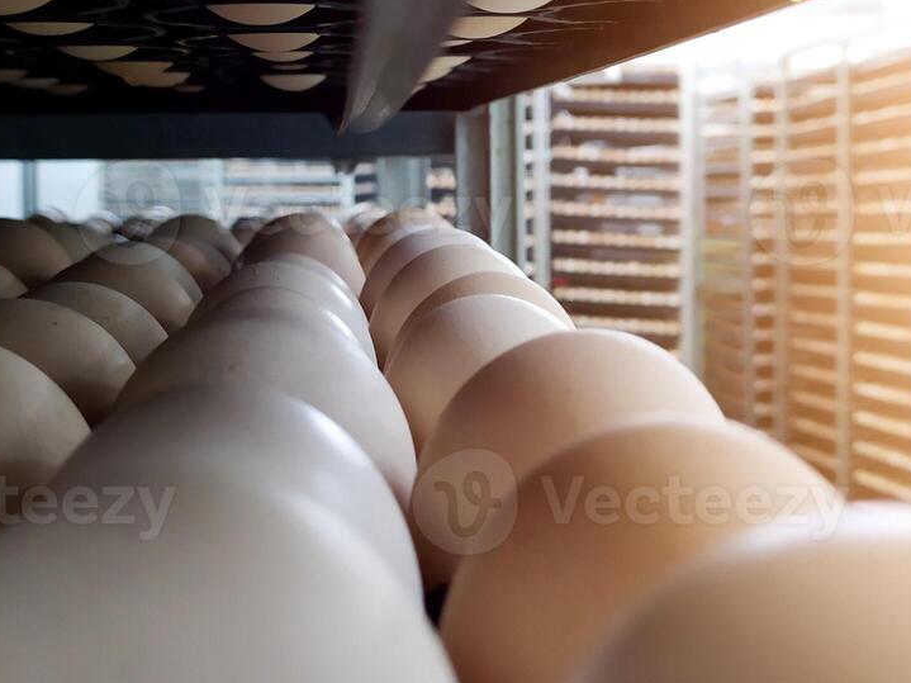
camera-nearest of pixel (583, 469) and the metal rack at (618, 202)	pixel (583, 469)
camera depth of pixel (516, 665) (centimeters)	101
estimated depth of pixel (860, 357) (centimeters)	313
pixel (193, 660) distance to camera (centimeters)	92
